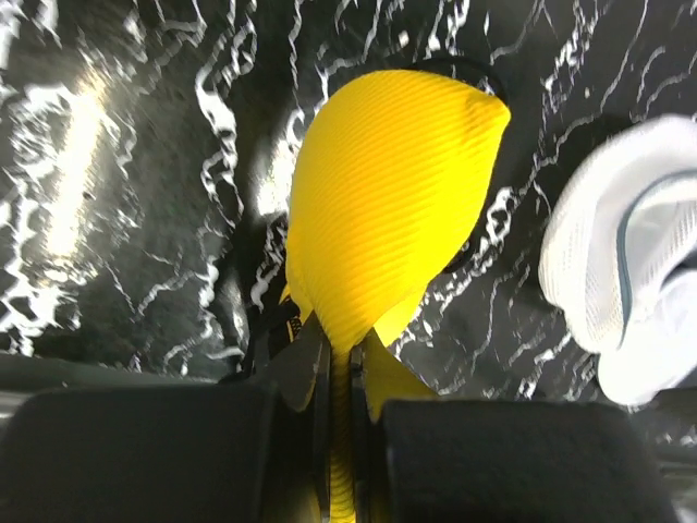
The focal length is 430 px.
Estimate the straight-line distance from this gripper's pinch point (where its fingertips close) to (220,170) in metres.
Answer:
0.149

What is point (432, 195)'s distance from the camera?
114 millimetres

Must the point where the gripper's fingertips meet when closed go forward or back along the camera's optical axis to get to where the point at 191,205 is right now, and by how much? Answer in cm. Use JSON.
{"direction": "forward", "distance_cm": 10.5}

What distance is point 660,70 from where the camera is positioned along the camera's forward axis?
330mm

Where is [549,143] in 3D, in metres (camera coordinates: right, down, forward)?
(0.152, -0.093, 0.320)

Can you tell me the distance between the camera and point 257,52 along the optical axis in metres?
0.237

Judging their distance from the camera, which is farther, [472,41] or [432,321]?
[432,321]

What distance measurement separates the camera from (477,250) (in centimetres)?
33.3

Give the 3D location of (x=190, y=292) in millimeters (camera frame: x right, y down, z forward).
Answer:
(-103, 17, 272)

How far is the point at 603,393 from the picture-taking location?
45.3 cm

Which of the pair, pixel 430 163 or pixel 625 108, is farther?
pixel 625 108

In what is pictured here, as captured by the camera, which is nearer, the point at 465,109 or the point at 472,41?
the point at 465,109

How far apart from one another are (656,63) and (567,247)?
0.548 ft

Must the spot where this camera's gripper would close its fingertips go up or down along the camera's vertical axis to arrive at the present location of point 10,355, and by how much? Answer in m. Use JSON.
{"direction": "down", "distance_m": 0.035}

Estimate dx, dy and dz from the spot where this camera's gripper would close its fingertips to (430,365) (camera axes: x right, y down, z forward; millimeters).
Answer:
(70, 65, 209)

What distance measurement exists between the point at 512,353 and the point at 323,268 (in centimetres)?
32.2

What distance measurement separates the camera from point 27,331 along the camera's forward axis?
0.817 feet

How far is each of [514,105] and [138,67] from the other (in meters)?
0.242

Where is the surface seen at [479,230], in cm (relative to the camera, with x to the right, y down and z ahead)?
(10.0, -2.7, 32.8)

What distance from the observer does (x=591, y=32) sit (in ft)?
0.982

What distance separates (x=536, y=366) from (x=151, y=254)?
0.348 metres

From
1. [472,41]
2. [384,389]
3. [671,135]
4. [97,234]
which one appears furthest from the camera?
[671,135]

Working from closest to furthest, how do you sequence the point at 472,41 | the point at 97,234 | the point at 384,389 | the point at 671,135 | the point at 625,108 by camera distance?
the point at 384,389, the point at 97,234, the point at 472,41, the point at 671,135, the point at 625,108

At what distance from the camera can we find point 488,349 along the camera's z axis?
375 millimetres

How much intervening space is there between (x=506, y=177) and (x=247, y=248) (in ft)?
0.648

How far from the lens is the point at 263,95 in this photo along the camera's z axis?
0.245 metres

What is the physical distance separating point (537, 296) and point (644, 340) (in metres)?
0.146
